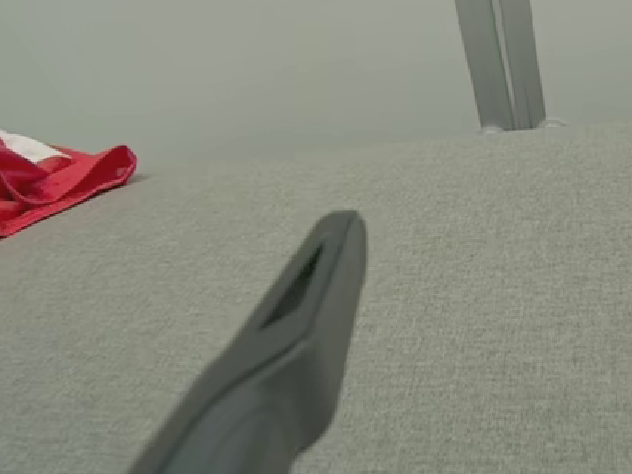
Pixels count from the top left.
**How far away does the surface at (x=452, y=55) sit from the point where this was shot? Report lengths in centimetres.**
75.5 cm

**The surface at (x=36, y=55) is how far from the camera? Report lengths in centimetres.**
95.2 cm

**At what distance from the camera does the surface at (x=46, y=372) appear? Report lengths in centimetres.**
37.5 cm

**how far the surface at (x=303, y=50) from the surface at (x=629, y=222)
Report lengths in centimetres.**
55.3 cm

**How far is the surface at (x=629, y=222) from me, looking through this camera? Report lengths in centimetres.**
32.8 cm

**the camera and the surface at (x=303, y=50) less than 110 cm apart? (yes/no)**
yes

